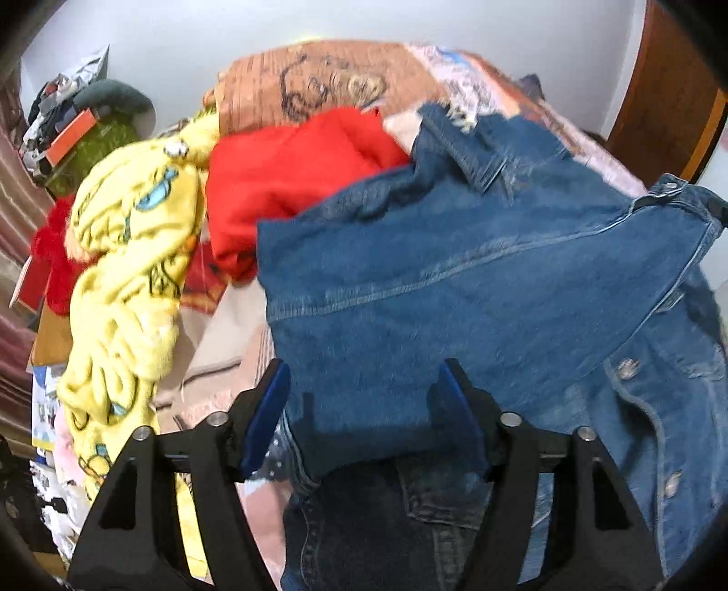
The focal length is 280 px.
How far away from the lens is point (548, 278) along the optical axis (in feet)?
0.536

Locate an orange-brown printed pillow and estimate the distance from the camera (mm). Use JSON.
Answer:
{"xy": [318, 81], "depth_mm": 392}

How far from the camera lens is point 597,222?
0.701 feet

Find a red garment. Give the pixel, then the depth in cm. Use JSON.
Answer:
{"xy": [292, 181], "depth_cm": 25.8}

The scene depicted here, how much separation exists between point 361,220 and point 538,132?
0.248 m

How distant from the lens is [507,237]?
0.643 ft

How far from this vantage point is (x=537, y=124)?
255mm

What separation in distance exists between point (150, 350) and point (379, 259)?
8.49 inches

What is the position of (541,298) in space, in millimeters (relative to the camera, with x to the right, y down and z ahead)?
(114, 3, 156)

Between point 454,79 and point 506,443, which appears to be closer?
point 506,443

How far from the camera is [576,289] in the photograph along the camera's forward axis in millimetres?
156

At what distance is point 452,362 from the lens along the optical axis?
0.112 meters

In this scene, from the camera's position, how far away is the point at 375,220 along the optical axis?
244mm

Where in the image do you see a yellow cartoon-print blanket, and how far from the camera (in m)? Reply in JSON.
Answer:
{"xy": [131, 272], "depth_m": 0.218}

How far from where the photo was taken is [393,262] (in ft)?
0.677

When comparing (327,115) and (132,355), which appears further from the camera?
(327,115)

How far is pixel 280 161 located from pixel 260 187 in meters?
0.058

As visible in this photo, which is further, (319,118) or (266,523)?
(319,118)

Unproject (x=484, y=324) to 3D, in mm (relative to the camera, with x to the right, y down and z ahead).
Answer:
(73, 19, 160)

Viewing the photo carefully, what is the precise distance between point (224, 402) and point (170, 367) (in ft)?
0.253
